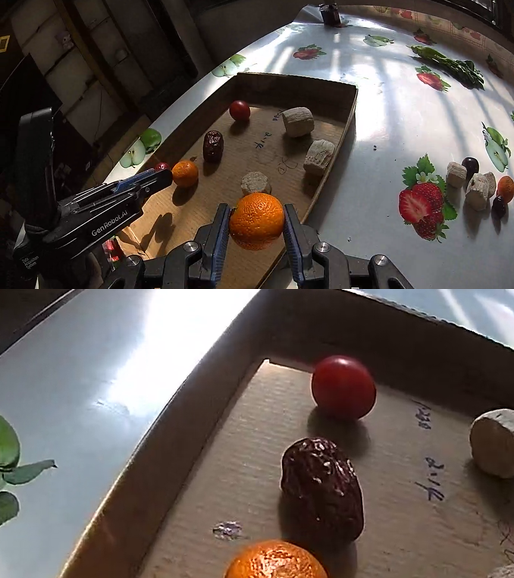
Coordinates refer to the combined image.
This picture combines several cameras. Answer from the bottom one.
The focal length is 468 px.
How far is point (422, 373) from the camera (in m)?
0.263
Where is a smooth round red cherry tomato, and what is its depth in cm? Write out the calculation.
Position in the image: (343, 388)
Opposite edges: (311, 388), (376, 388)
Apparent size = 376 - 311 = 65 px
Physical size ≈ 3.1 cm
Distance = focal length × physical size / apparent size = 468 × 3.1 / 65 = 22.3 cm
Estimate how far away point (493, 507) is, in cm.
20.7
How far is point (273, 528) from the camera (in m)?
0.182
